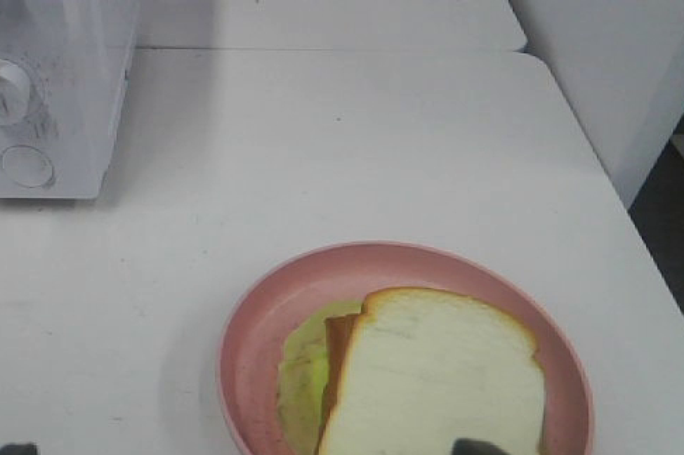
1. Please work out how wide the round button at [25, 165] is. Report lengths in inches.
1.4 in.
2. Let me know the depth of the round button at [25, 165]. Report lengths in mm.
490 mm.
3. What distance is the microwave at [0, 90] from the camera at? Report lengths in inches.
16.9 in.
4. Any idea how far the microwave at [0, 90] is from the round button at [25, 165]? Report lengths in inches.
2.7 in.
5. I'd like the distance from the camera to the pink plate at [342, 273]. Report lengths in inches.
18.3 in.
